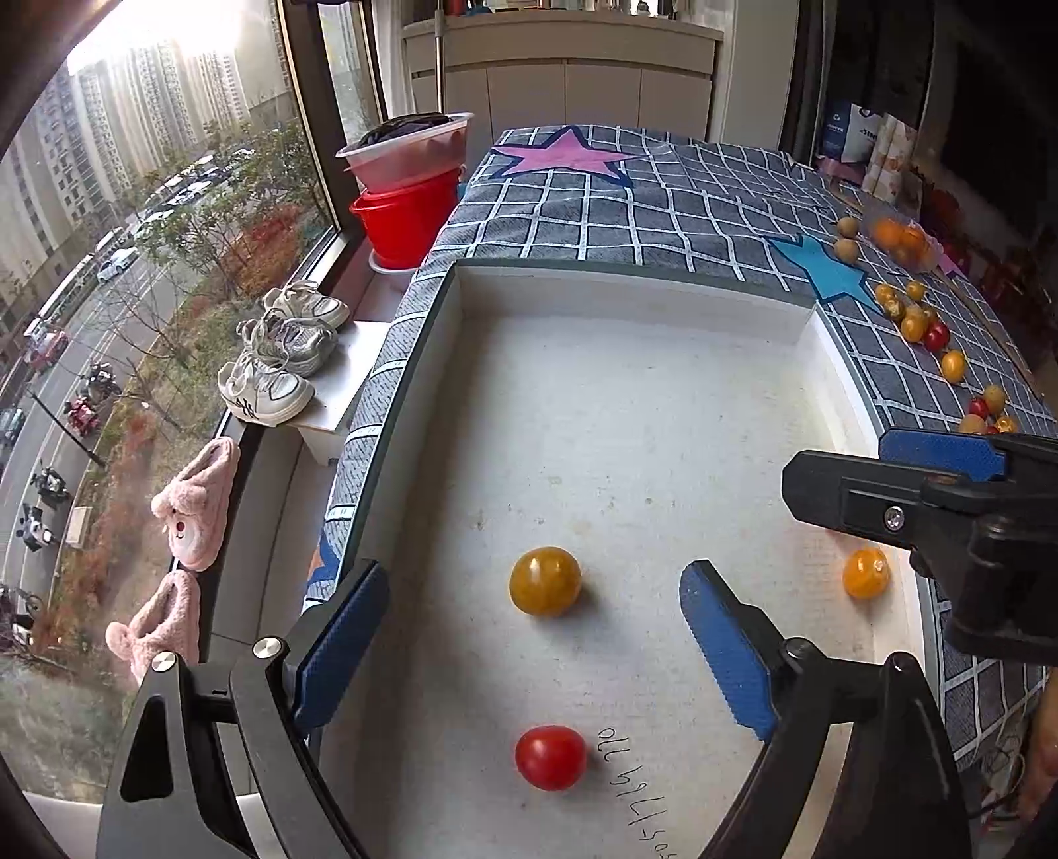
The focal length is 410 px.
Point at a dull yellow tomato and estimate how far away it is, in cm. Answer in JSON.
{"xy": [545, 580], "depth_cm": 12.1}
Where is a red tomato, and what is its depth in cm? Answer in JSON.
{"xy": [550, 757], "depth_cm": 9.0}
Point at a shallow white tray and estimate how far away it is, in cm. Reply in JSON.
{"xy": [629, 297], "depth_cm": 20.4}
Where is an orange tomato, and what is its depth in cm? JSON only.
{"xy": [867, 573], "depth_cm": 11.5}
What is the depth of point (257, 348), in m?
0.63
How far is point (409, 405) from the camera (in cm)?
15.5
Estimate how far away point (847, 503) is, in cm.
7.7
